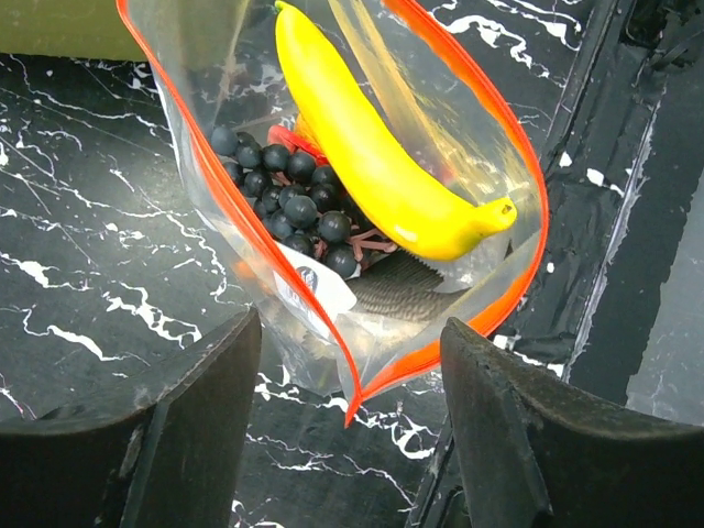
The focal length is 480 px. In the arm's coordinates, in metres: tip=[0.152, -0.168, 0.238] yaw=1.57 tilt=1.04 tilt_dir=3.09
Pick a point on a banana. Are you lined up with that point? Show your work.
Banana: at (432, 222)
Where the gripper would land, going straight down: (330, 339)
Gap right in the image: about 0.041 m
Gap up in the image: about 0.049 m
Image right, in the arm's axes = (cos(yaw), sin(yaw)) = (cos(1.57), sin(1.57)) = (0.001, 1.000)
Image up, in the arm's axes = (-sin(yaw), cos(yaw)) = (-1.000, 0.001)
Move = gap right * image right + gap up * image up = 0.041 * (0.001, 1.000) + 0.049 * (-1.000, 0.001) = (-0.049, 0.041) m
New position = tip + move = (0.152, -0.168) + (-0.049, 0.041) = (0.103, -0.127) m
Length of the move = sqrt((-0.049)^2 + 0.041^2) = 0.064 m
Lined up (within 0.02 m)? 0.064 >= 0.02, so no
